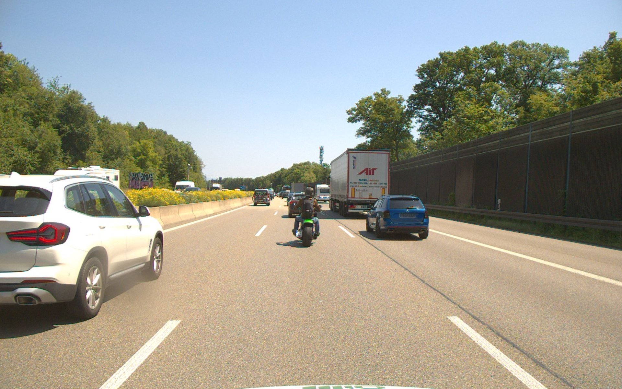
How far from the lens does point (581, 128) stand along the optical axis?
2208cm

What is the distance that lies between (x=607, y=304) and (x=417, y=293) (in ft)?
8.75

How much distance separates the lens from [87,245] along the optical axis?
20.0ft

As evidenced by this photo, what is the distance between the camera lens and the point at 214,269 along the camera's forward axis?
10398mm

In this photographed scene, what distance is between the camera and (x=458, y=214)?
33.8m

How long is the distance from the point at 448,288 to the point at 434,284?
385mm

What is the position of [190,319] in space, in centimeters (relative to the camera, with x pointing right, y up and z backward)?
(-152, -148, -633)

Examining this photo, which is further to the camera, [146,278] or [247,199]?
[247,199]

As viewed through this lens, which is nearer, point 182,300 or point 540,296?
point 182,300

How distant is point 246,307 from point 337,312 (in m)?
1.24

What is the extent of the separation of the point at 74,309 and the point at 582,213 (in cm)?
2098

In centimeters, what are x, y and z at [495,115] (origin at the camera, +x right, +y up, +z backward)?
(2508, 1004, -7302)

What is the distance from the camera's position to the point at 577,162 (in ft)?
72.7

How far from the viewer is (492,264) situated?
38.0 feet

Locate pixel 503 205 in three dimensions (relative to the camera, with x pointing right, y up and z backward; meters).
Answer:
(10.67, -0.77, -29.72)

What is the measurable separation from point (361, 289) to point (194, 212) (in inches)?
896

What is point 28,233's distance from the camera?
5053mm

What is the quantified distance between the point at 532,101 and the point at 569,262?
71180 millimetres

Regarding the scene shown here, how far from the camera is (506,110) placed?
248ft

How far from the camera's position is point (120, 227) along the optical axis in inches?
286

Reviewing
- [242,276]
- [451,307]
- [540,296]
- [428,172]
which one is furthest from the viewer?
[428,172]

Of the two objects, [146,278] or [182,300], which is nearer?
[182,300]

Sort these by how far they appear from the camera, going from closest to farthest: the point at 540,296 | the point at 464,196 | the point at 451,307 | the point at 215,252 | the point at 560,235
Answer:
1. the point at 451,307
2. the point at 540,296
3. the point at 215,252
4. the point at 560,235
5. the point at 464,196
